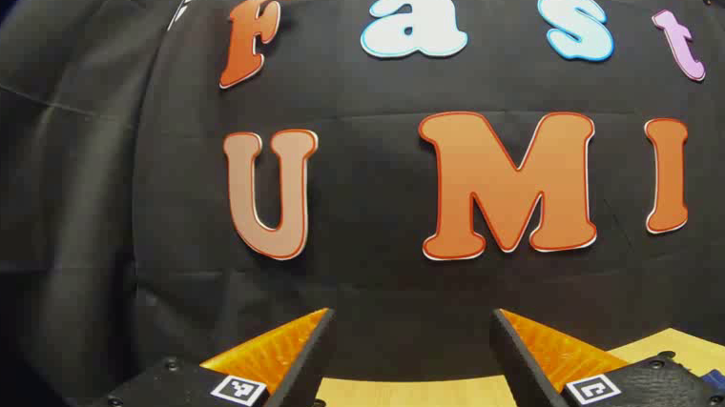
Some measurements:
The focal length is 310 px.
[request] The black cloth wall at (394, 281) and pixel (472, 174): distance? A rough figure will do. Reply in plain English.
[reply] Around 31 cm.
